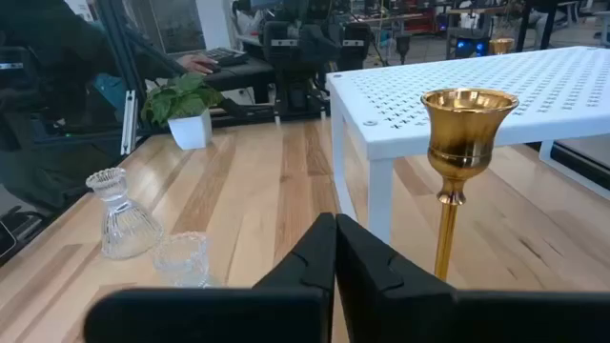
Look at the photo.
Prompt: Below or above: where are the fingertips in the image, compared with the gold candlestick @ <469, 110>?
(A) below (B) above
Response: A

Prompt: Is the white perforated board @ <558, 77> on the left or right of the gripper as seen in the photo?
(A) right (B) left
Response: A

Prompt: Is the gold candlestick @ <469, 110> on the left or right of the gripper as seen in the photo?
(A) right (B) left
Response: A

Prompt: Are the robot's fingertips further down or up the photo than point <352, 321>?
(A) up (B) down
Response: A

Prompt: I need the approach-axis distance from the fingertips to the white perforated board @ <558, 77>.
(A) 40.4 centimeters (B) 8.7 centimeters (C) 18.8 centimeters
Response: C

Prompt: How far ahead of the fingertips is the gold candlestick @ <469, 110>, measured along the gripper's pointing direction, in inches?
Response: 0.7 inches.

